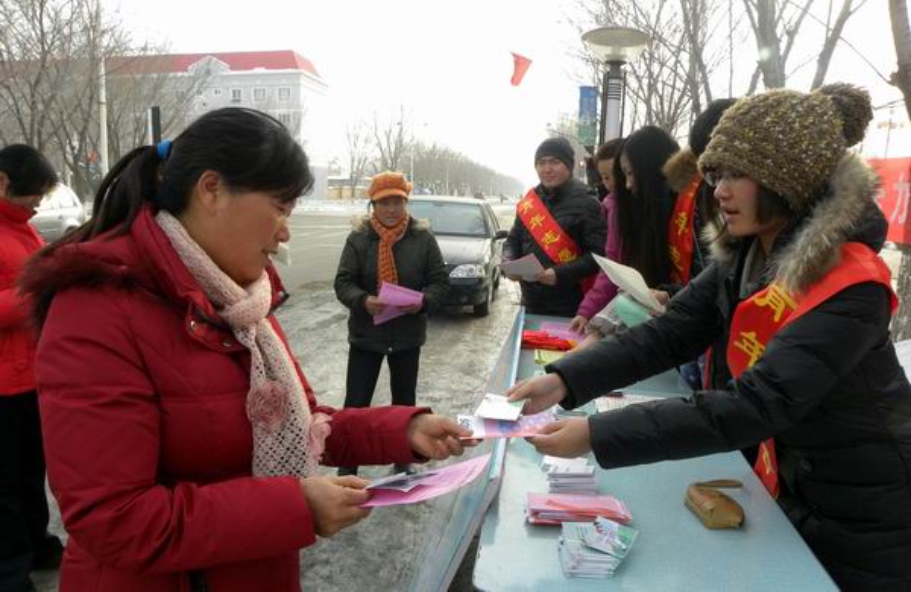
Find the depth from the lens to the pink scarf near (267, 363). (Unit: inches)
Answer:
75.1
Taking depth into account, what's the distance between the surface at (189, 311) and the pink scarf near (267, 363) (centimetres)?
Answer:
23.8
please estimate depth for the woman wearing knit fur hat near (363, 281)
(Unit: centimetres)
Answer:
449.4
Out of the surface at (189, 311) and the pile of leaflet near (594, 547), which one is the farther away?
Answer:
pile of leaflet near (594, 547)
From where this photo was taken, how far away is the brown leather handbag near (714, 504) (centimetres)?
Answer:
218.5
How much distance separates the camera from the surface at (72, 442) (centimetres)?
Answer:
161.9
